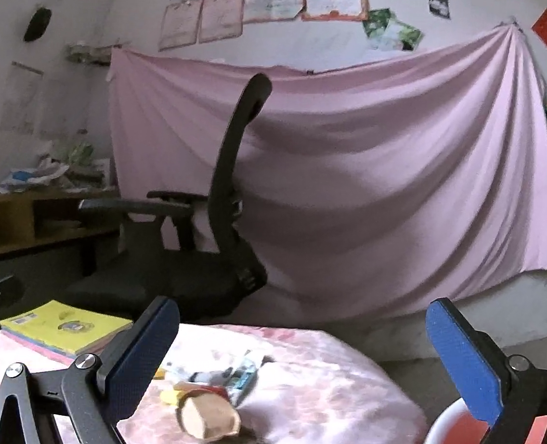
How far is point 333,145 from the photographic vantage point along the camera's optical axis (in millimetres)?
1011

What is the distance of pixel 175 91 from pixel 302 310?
991mm

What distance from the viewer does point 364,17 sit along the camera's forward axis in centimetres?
98.4

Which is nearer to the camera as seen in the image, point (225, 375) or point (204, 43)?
point (225, 375)

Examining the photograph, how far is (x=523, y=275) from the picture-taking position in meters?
0.945

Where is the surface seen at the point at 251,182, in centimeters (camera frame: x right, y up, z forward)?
(-7.8, 13.9, 104.5)

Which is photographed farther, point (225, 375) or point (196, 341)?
point (196, 341)

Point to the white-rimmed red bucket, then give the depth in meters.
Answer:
[441,435], 0.205 meters

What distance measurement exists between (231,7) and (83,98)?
842mm

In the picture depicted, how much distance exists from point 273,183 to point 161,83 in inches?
24.87

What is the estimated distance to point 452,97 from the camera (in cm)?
92.9

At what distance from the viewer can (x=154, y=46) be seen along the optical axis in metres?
1.143

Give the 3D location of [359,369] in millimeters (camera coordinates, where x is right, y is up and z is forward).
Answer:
(95, -170, 299)

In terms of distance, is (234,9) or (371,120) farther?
(234,9)

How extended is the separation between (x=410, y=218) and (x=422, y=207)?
60 mm

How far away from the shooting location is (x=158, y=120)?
1.070 metres

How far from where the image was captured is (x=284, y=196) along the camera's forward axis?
1028mm

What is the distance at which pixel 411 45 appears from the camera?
962mm
